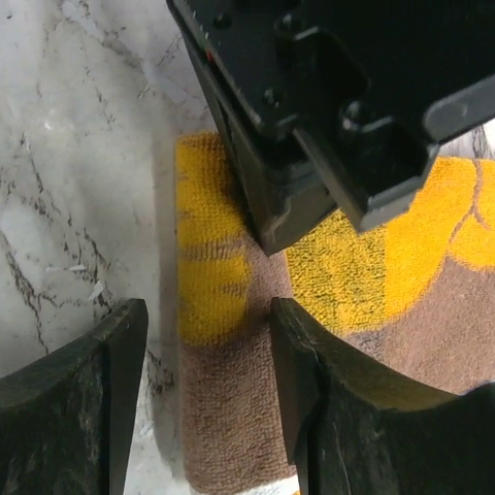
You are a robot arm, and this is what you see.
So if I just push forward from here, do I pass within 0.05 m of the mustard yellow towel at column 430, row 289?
Nope
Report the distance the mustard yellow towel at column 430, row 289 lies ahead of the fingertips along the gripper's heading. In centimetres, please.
3.4 cm ahead.
